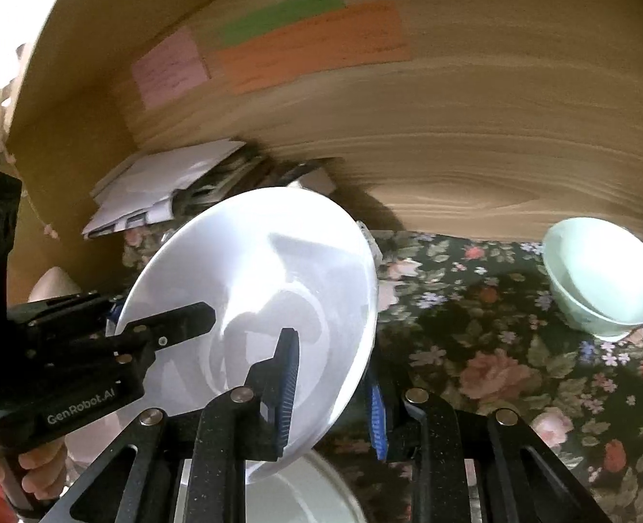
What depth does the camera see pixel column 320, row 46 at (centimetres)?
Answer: 23.9 centimetres
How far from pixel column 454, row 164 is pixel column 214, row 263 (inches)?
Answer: 9.8 inches
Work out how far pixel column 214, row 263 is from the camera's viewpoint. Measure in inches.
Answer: 6.9 inches
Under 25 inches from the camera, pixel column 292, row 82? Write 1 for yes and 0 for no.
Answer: 1
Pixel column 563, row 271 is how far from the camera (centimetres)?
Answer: 23.0 centimetres
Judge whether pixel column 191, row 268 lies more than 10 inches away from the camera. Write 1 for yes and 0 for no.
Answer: 0
